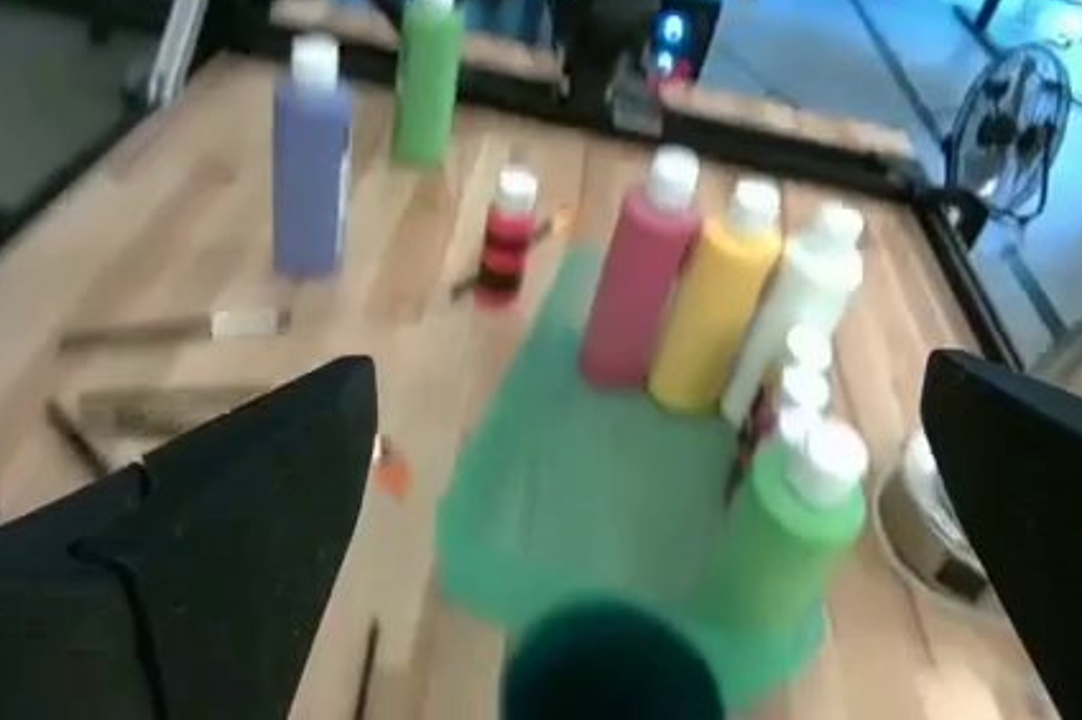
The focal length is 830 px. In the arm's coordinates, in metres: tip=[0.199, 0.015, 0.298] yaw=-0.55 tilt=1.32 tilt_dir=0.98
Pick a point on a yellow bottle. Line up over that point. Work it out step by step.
Yellow bottle: pixel (736, 251)
Spot straight below the gripper: below the picture
Gap right in the picture ≈ 0.101 m
Gap up in the picture ≈ 0.313 m
Picture right, in the arm's axes = (cos(yaw), sin(yaw)) = (cos(-0.55), sin(-0.55)) = (0.853, -0.523)
Picture up, in the arm's axes = (-sin(yaw), cos(yaw)) = (0.523, 0.853)
Move = gap right × picture right + gap up × picture up = 0.101 × (0.853, -0.523) + 0.313 × (0.523, 0.853) = (0.250, 0.214) m
New position = tip + move = (0.199, 0.015) + (0.250, 0.214) = (0.449, 0.229) m
Distance to move = √(0.250² + 0.214²) = 0.329 m
Lined up before moving (within 0.02 m)? 0.329 ≥ 0.02, so no
